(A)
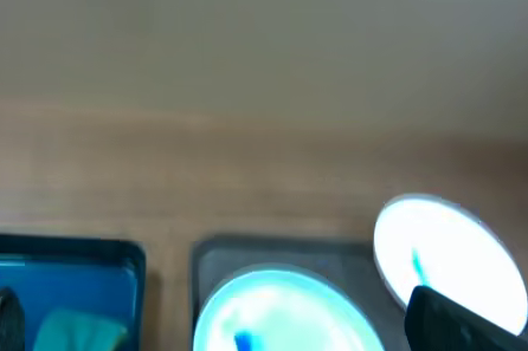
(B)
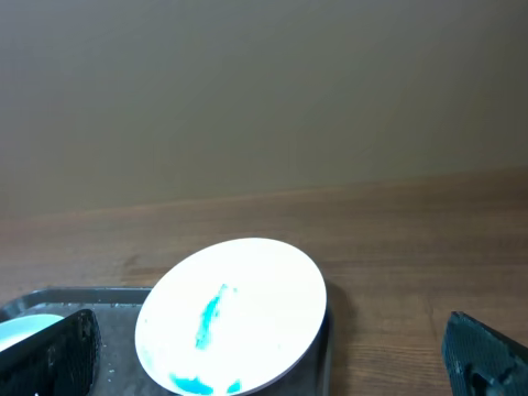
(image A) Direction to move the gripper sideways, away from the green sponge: right.
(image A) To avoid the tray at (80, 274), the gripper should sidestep right.
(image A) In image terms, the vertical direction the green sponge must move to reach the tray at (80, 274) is up.
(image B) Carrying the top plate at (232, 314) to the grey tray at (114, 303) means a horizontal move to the left in the frame.
